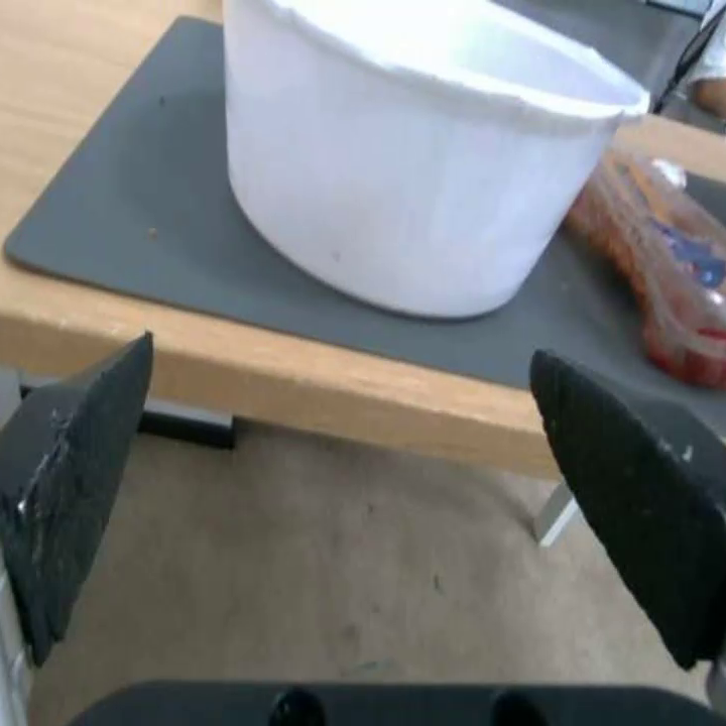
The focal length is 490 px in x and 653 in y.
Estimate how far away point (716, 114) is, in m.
1.734
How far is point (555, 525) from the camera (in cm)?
119.8
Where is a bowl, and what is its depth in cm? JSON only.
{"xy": [413, 170], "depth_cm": 20.2}
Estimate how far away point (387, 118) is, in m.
0.190
